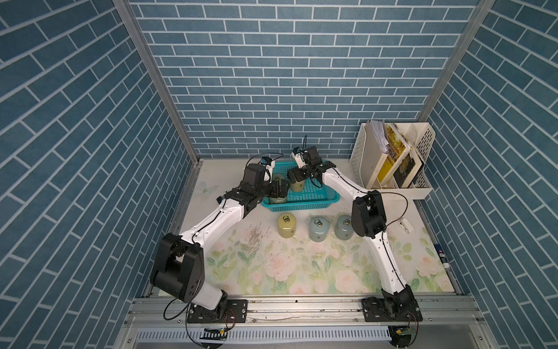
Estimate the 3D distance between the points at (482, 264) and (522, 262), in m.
0.141
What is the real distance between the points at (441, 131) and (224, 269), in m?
1.093
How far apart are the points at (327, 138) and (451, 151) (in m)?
0.553
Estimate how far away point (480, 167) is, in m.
0.753
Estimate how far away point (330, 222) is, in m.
0.981
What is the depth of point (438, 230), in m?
0.965
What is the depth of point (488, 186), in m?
0.715
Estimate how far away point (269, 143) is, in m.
1.199
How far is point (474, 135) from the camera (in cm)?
77.3
